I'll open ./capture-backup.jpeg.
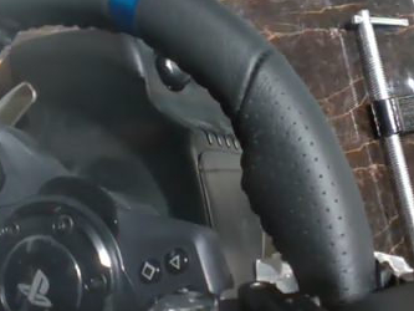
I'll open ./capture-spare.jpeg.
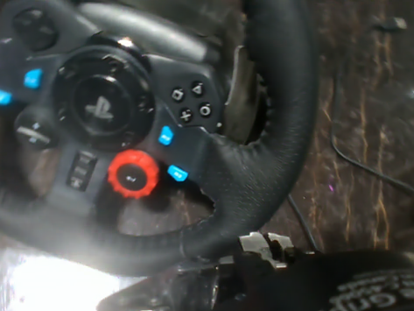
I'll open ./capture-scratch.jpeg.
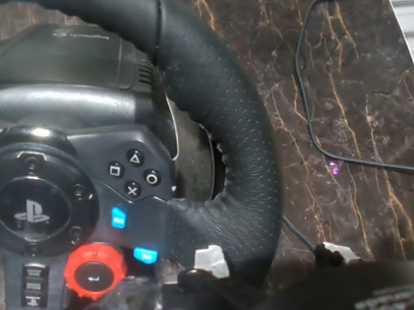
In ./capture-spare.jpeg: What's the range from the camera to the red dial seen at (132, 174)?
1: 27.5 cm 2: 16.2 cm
1
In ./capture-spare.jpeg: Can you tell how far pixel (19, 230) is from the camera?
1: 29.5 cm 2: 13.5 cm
1
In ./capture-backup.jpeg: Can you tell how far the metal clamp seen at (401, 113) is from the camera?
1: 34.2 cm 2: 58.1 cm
2
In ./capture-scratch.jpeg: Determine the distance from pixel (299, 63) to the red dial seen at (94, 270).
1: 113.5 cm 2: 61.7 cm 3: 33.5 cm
3
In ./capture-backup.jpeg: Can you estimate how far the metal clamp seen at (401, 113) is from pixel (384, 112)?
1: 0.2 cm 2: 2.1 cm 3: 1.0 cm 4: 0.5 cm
2
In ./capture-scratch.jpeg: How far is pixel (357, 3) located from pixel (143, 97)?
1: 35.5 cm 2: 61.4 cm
1
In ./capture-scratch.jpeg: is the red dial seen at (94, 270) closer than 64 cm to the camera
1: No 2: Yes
2
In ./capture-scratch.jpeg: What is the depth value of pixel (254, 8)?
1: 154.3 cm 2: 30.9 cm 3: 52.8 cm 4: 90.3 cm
3
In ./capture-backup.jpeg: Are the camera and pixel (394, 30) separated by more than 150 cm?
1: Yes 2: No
2
